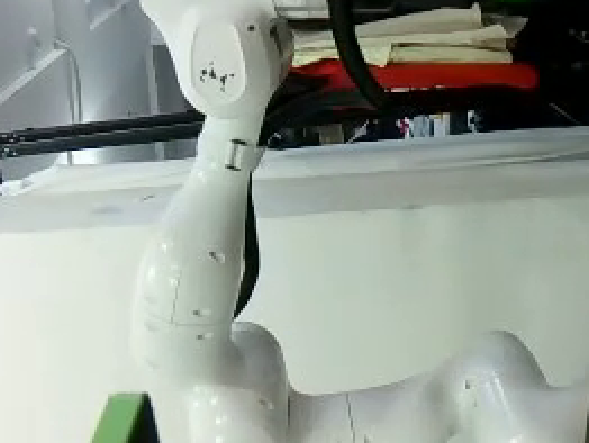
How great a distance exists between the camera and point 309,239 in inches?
73.38

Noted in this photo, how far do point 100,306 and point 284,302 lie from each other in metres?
0.432

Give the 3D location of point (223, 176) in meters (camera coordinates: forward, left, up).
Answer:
(0.740, 0.065, 0.040)

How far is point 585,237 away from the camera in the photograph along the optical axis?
1.991 m

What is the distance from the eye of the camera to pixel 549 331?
2100 mm

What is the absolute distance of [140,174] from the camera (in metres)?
2.212

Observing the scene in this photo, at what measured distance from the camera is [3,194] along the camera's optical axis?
7.029 feet

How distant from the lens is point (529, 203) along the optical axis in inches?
76.32

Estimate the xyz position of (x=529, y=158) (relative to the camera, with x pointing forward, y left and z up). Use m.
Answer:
(2.194, -0.651, 0.172)

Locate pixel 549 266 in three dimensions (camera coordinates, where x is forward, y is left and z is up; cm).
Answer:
(201.9, -65.1, -12.0)

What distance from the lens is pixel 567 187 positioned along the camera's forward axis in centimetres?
199.4

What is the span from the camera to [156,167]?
228.6cm

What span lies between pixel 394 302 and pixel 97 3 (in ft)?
10.542

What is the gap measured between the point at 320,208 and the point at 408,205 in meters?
0.206

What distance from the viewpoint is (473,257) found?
194.9cm
